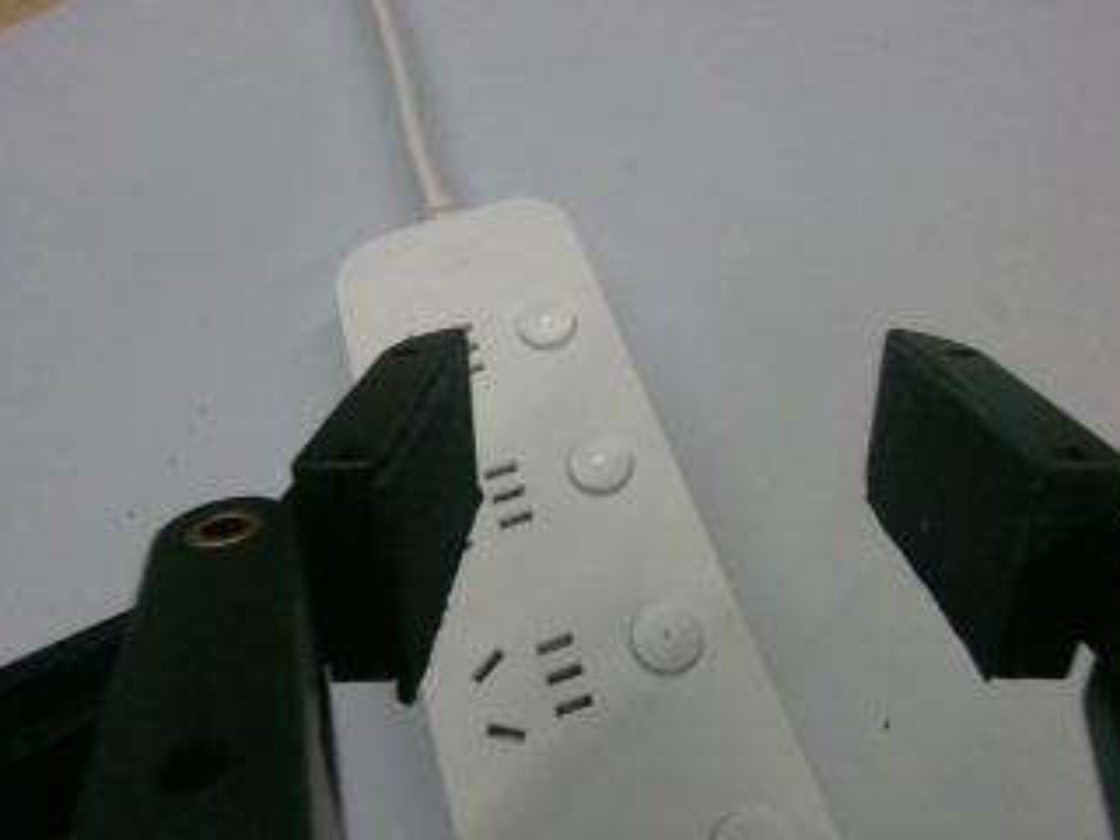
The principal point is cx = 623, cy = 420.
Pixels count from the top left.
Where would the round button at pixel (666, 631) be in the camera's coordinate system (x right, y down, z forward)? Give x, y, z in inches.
(0.4, 1.7, 6.2)
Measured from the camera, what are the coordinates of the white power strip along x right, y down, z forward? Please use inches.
(-0.1, 2.4, 5.9)
